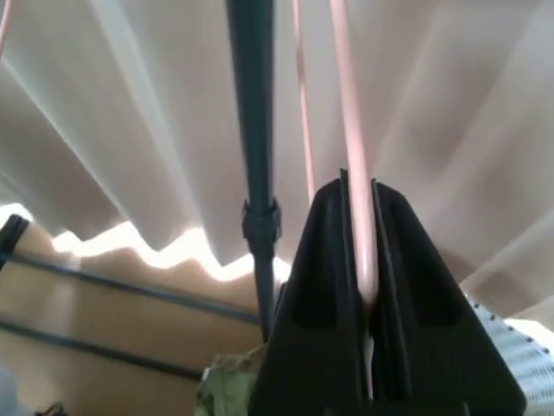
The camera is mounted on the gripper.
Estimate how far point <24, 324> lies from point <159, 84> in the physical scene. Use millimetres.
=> ~853mm.
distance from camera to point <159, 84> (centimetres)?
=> ~52.3cm.
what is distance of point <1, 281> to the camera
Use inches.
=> ~44.4in.
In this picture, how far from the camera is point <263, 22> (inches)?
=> ~5.9in.
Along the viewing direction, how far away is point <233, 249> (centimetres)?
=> ~104.4cm.
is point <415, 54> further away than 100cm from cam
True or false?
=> False.
